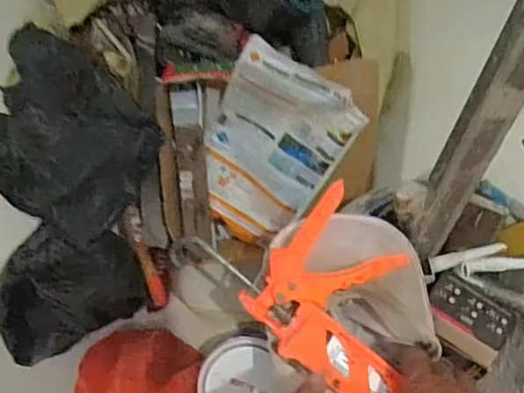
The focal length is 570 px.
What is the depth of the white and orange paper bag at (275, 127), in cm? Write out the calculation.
Opposite edges: (320, 74), (230, 230)
Physical size ≈ 21.5 cm
Apparent size = √((320 − 230)² + (230 − 74)²) = 180 px
Depth = focal length × physical size ÷ apparent size = 570 × 21.5 ÷ 180 = 68.1 cm
